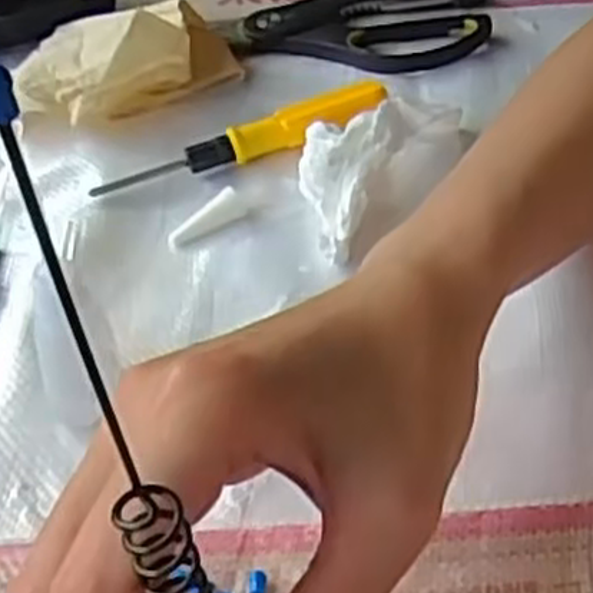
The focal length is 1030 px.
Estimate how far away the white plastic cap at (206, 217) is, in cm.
44.5
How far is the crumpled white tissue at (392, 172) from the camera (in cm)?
45.4
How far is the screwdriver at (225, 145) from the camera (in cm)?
47.9
